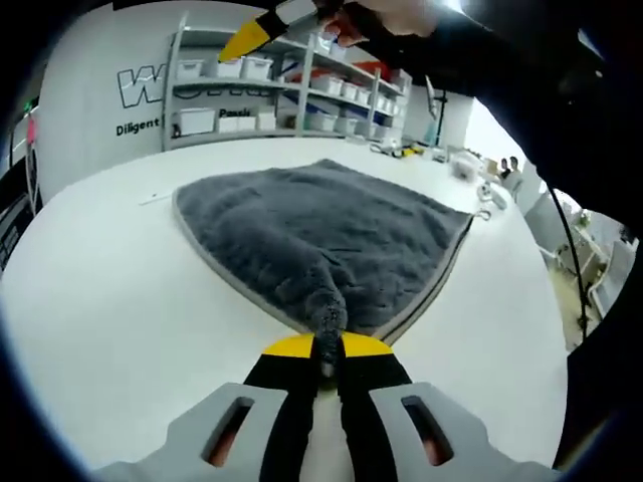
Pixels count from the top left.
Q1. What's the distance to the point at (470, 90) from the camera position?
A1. about 330.1 centimetres

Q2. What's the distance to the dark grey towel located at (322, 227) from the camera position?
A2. about 21.5 centimetres

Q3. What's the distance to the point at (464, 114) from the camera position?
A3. about 378.6 centimetres

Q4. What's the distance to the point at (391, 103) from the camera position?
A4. about 336.1 centimetres

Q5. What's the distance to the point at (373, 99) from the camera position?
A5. about 286.7 centimetres

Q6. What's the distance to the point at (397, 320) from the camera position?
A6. about 13.2 centimetres

